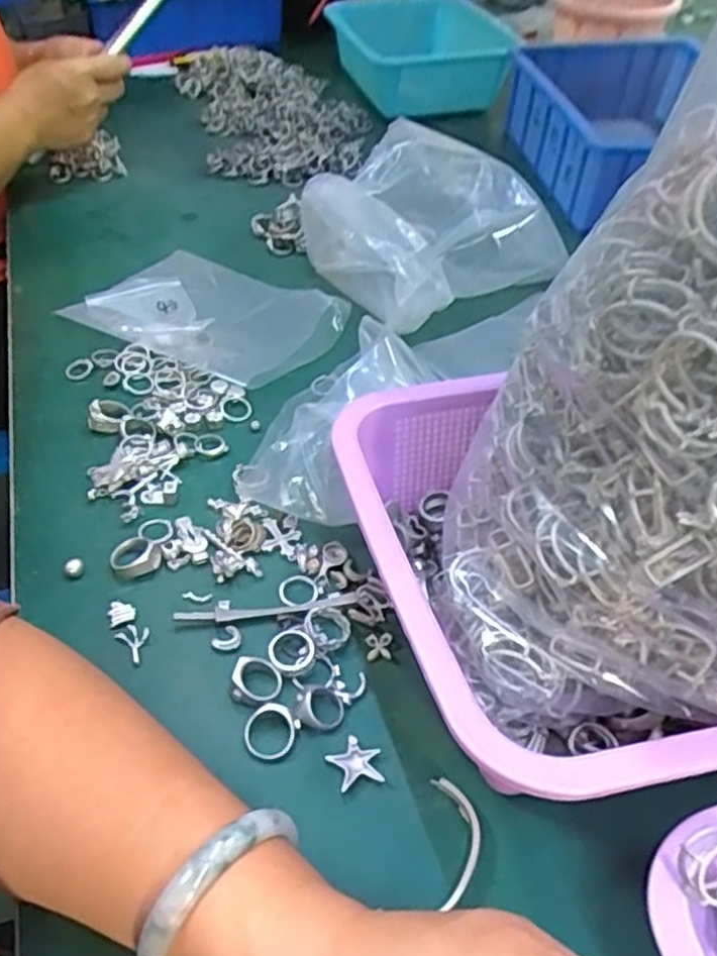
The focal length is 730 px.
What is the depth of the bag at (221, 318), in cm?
58.2
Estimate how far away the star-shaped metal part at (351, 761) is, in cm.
32.7
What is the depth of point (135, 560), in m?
0.403
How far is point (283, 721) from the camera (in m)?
0.334
